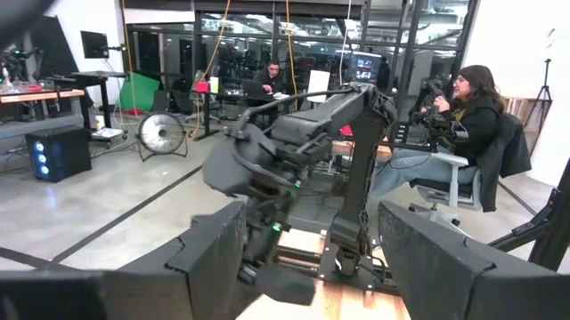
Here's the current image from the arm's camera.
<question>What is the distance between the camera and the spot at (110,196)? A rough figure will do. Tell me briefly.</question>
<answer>From the viewpoint of this photo, the spot at (110,196) is 2.72 m away.</answer>
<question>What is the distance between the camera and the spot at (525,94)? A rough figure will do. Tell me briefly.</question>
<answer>From the viewpoint of this photo, the spot at (525,94) is 3.71 m away.</answer>
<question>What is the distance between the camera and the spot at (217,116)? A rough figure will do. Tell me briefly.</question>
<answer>From the viewpoint of this photo, the spot at (217,116) is 5.52 m away.</answer>
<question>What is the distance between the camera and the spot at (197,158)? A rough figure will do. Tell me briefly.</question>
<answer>From the viewpoint of this photo, the spot at (197,158) is 3.89 m away.</answer>
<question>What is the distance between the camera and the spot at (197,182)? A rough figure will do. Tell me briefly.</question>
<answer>From the viewpoint of this photo, the spot at (197,182) is 3.17 m away.</answer>
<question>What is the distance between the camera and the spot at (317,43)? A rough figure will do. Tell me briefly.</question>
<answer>From the viewpoint of this photo, the spot at (317,43) is 4.29 m away.</answer>
